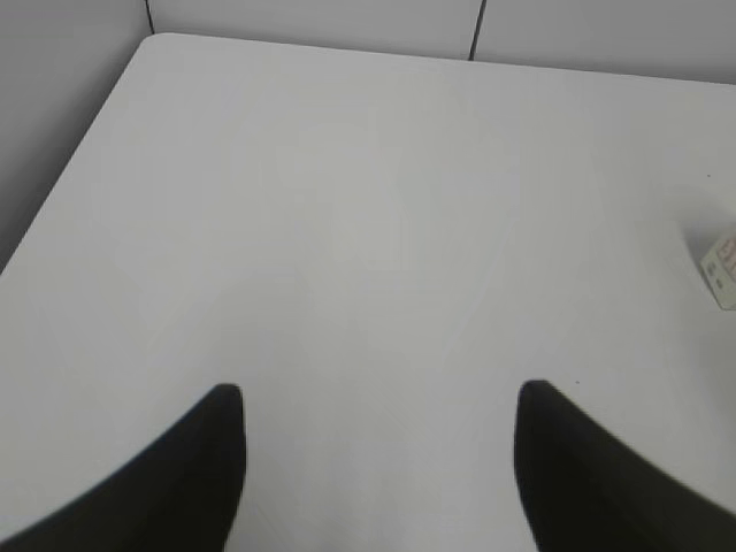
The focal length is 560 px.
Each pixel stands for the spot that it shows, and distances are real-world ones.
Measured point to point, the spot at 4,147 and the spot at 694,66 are 73.6 centimeters apart.
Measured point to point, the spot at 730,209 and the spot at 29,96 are 64.4 centimeters apart.
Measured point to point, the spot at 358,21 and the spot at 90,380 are 50.4 centimeters apart.
